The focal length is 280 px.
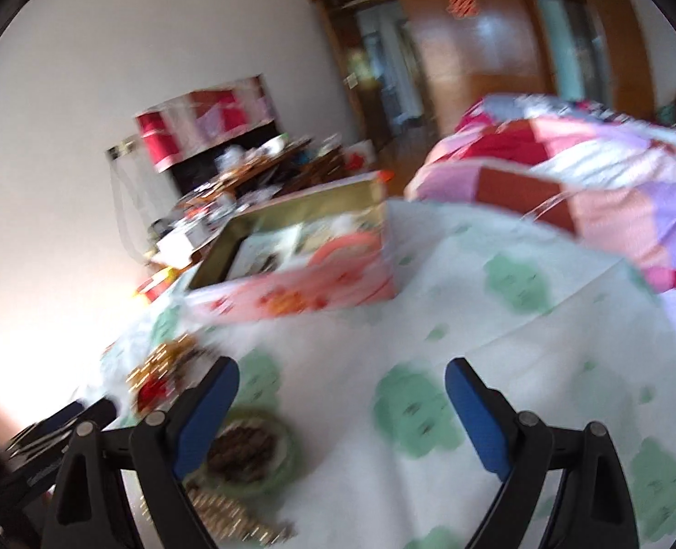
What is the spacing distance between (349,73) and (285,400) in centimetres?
332.0

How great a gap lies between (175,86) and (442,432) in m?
1.957

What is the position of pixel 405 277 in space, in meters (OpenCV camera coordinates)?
(0.058, 0.003, 0.237)

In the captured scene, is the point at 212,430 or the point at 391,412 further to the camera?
the point at 391,412

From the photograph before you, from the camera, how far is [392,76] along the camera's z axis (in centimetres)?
323.9

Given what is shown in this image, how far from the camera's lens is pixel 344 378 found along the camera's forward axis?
0.177 metres

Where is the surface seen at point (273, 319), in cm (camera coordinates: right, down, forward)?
(-5.9, 4.1, 25.0)

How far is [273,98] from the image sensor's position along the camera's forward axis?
185.5 cm

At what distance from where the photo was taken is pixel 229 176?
1.314 m

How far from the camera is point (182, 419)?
0.214ft

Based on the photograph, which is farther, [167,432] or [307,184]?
[307,184]

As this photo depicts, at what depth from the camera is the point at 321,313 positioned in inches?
9.29

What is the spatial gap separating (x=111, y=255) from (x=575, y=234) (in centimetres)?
171.7

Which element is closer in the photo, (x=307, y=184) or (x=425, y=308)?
(x=425, y=308)

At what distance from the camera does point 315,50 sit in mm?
2167

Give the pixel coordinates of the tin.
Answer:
(302, 264)

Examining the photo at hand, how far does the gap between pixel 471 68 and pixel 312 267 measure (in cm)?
297.0

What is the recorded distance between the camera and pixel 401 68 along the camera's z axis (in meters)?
3.105
